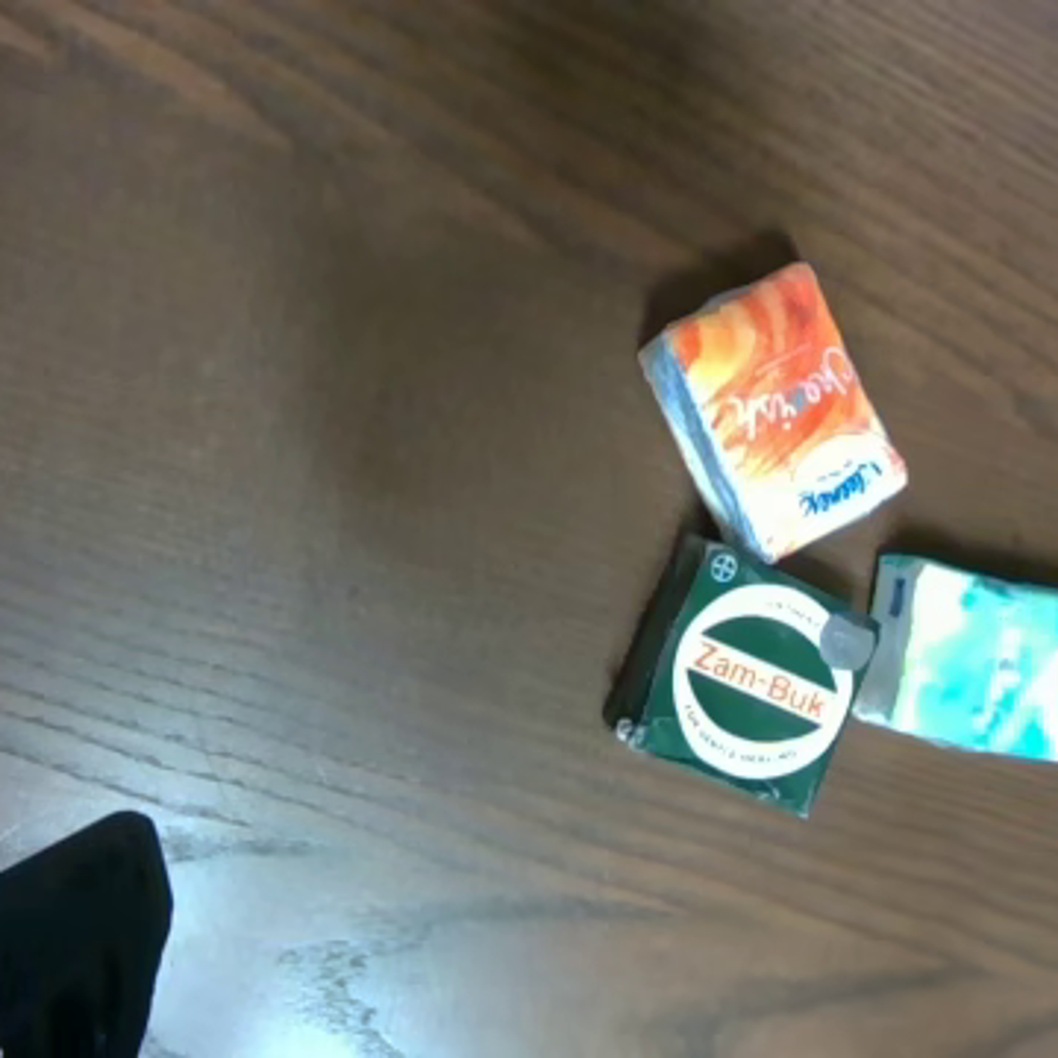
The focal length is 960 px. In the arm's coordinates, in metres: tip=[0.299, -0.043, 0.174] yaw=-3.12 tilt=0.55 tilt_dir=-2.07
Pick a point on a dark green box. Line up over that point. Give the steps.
Dark green box: pixel (747, 659)
Spot straight below the gripper: (422, 660)
Offset right in the picture ≈ 0.089 m
Offset up in the picture ≈ 0.001 m
Picture right, in the arm's axes = (cos(yaw), sin(yaw)) = (cos(-3.12), sin(-3.12)) = (-1.000, -0.022)
Picture up, in the arm's axes = (-sin(yaw), cos(yaw)) = (0.022, -1.000)
Move = offset right * picture right + offset up * picture up = 0.089 * (-1.000, -0.022) + 0.001 * (0.022, -1.000) = (-0.089, -0.003) m
Target = tip + move = (0.299, -0.043) + (-0.089, -0.003) = (0.210, -0.046) m
Length of the move = sqrt((-0.089)^2 + (-0.003)^2) = 0.089 m
Lined up before moving (within 0.02 m)? 0.089 >= 0.02, so no
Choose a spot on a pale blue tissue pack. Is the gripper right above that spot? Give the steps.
Pale blue tissue pack: pixel (983, 677)
Spot straight below the gripper: (422, 660)
Offset right in the picture ≈ 0.163 m
Offset up in the picture ≈ -0.006 m
Picture right, in the arm's axes = (cos(yaw), sin(yaw)) = (cos(-3.12), sin(-3.12)) = (-1.000, -0.022)
Picture up, in the arm's axes = (-sin(yaw), cos(yaw)) = (0.022, -1.000)
Move = offset right * picture right + offset up * picture up = 0.163 * (-1.000, -0.022) + (-0.006) * (0.022, -1.000) = (-0.163, 0.002) m
Target = tip + move = (0.299, -0.043) + (-0.163, 0.002) = (0.136, -0.041) m
Length of the move = sqrt((-0.163)^2 + 0.002^2) = 0.163 m
Lined up (within 0.02 m)? 0.163 >= 0.02, so no
